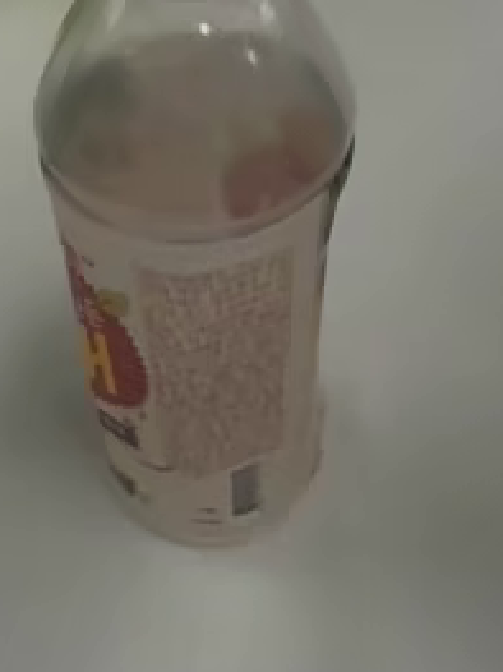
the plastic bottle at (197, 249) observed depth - 199 millimeters
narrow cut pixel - no narrow cut in view
